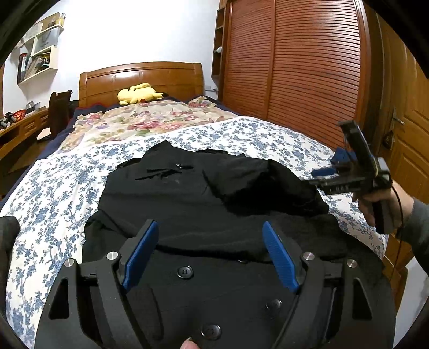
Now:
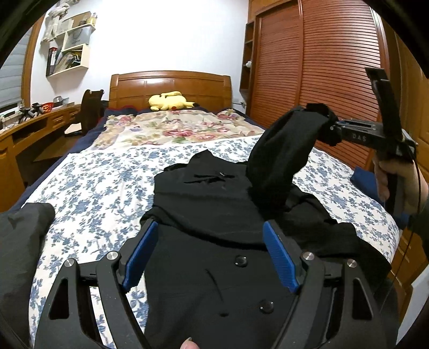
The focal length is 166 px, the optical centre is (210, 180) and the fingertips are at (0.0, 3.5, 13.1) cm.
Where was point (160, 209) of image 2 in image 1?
[102, 213]
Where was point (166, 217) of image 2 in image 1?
[108, 221]
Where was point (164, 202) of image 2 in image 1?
[107, 204]
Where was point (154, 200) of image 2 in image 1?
[99, 203]
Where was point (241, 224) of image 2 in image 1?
[190, 224]
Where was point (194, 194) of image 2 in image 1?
[141, 192]
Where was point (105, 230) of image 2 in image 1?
[57, 238]
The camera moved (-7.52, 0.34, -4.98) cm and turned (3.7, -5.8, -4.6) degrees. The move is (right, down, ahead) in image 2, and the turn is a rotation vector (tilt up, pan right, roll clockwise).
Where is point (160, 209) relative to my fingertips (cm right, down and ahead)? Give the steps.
Same point in image 1: (102, 213)
Lens distortion: too large to triangulate
Estimated depth ≈ 31.8 cm
Right of the camera ≈ -10.2 cm
Down from the camera ≈ 5.8 cm
From the fingertips = (right, down, depth) - fingertips = (-10.2, 5.8, 31.8) - (0.0, 3.5, 13.1) = (-10.2, 2.3, 18.7) cm
Between the fingers? no
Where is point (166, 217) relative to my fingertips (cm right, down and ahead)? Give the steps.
Same point in image 1: (108, 221)
Lens distortion: too large to triangulate
Estimated depth ≈ 31.0 cm
Right of the camera ≈ -8.7 cm
Down from the camera ≈ 7.1 cm
From the fingertips = (right, down, depth) - fingertips = (-8.7, 7.1, 31.0) - (0.0, 3.5, 13.1) = (-8.7, 3.6, 17.9) cm
Between the fingers? no
